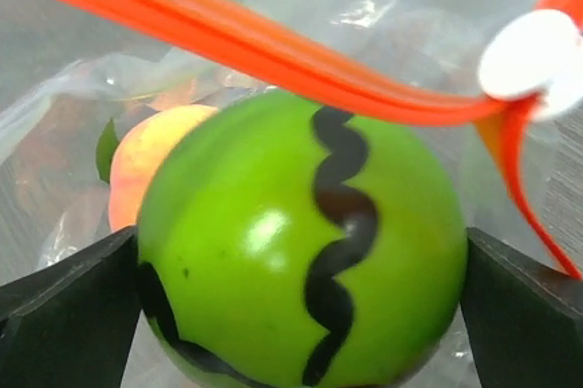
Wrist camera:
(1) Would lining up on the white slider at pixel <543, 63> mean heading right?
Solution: yes
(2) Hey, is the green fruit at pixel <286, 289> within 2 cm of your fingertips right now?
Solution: no
